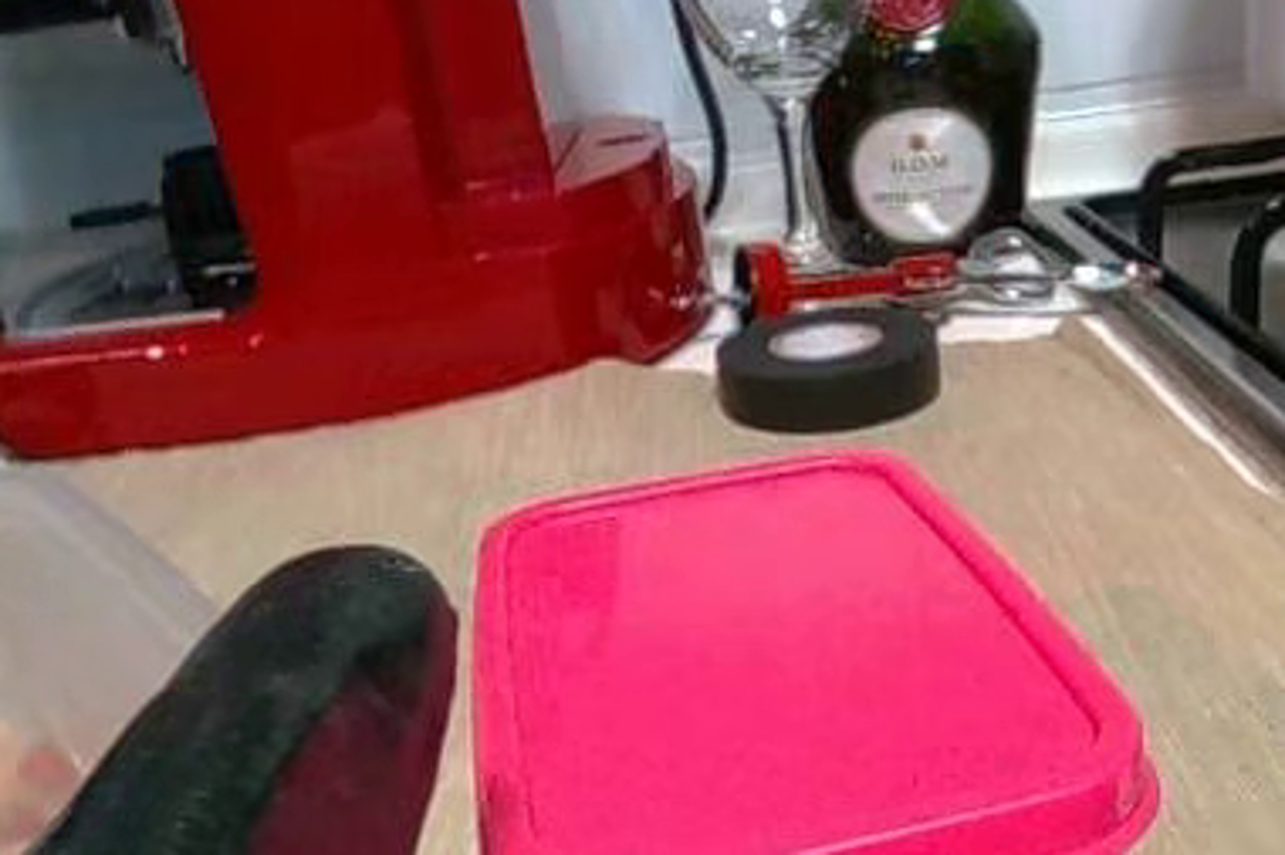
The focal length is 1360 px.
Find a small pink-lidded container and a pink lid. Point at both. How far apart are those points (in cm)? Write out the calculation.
Small pink-lidded container: at (813, 785), depth ~ 12.7 cm
Pink lid: at (782, 714), depth ~ 13.9 cm
Gap in the image plane ~ 0.6 cm
Depth gap = 13.9 - 12.7 = 1.2 cm
Straight-line distance = sqrt(gap in the image plane**2 + depth gap**2) = sqrt(0.6**2 + 1.2**2) = 1.3 cm
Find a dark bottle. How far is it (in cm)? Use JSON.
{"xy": [924, 109], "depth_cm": 54.5}
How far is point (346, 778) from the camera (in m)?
0.077
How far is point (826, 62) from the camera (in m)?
0.532
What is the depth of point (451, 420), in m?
0.457
